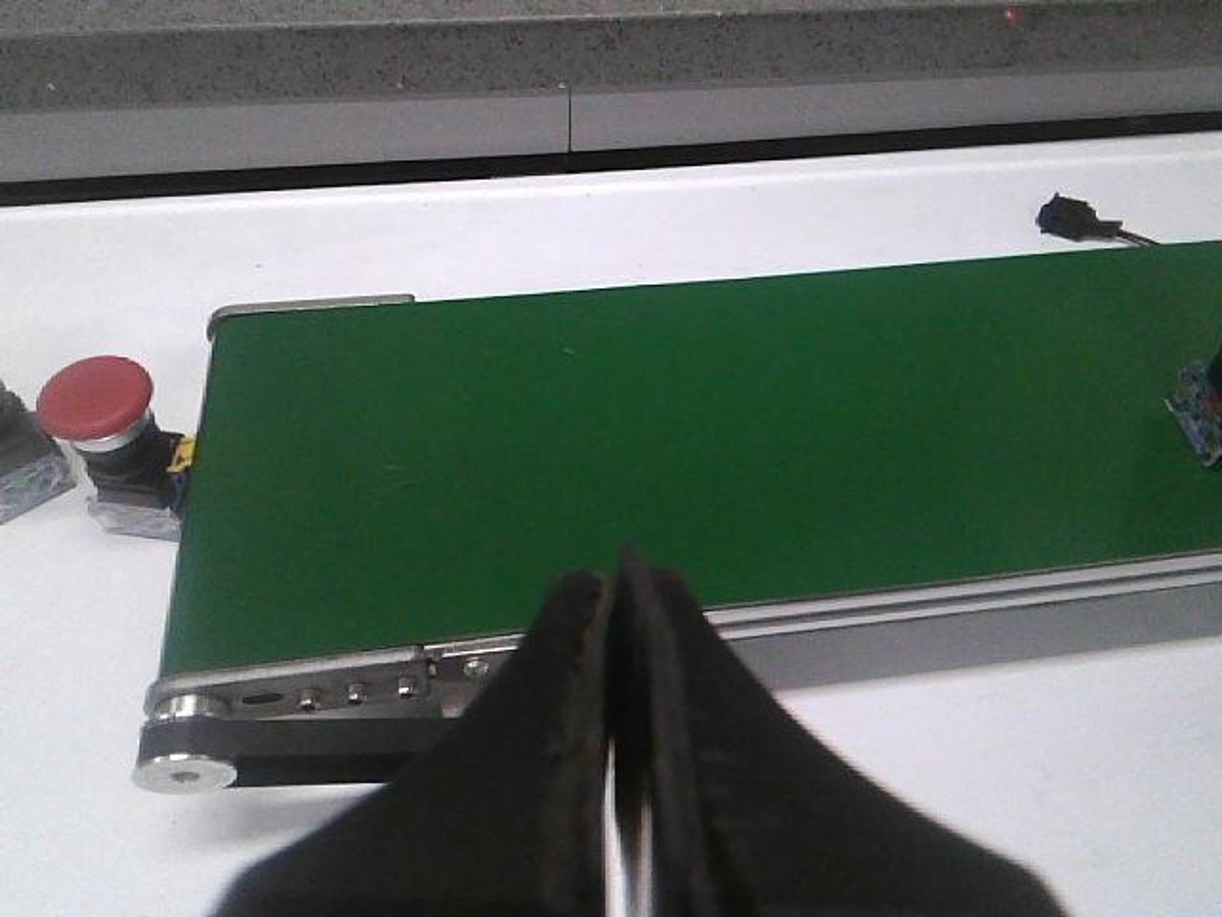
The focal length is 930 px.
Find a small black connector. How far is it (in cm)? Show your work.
Position in the image: (1070, 218)
Opposite edges: (1039, 211), (1152, 239)
Apparent span = √((1152 - 1039)² + (239 - 211)²) = 116 px
Physical span ≈ 6.5 cm
Distance from the camera = focal length · physical span / apparent span = 930 · 6.5 / 116 = 52.1 cm
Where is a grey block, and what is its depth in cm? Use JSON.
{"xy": [21, 449], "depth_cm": 36.8}
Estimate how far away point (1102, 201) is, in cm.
54.6
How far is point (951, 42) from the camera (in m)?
0.512
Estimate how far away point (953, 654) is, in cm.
36.4
